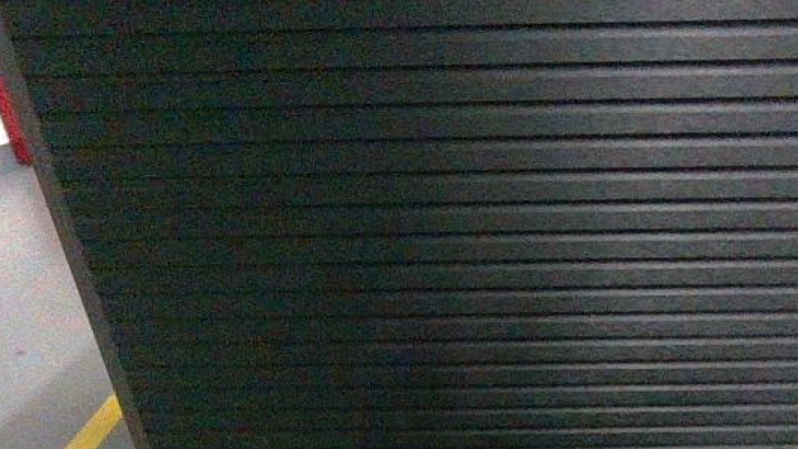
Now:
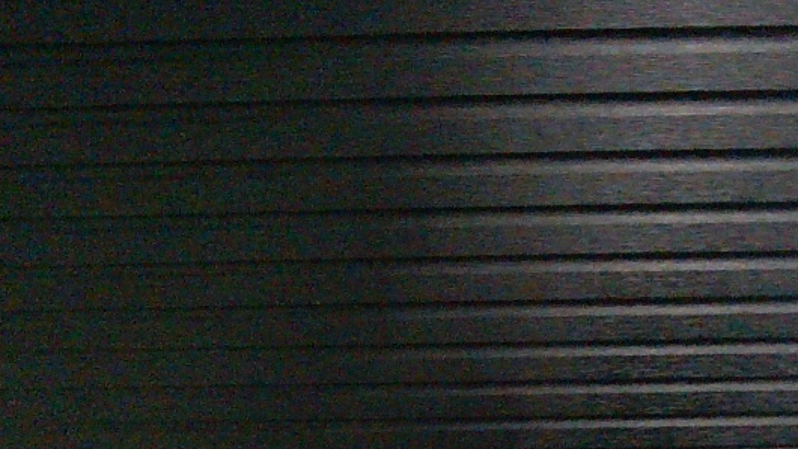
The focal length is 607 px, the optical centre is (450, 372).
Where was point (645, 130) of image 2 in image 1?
[579, 105]
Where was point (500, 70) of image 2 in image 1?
[486, 68]
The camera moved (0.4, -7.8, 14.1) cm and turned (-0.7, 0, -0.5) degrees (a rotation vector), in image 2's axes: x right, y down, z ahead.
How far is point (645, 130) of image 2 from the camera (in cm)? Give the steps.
In image 1: (579, 105)
Lens distortion: small
With the camera's turn undone = (579, 105) rotated by (0.7, 0, 0.5) degrees = (582, 97)
Disparity in x = 582 - 645 = -63 px
Pixels from centre = 582 - 450 = 132 px
Depth = (focal length * move right - pixels from centre * move ahead) / disparity = (607 * 0.4 - 132 * 14.1) / (-63) = (242.8 - 1861.2) / (-63) = -1618.4 / (-63) = 25.7 cm
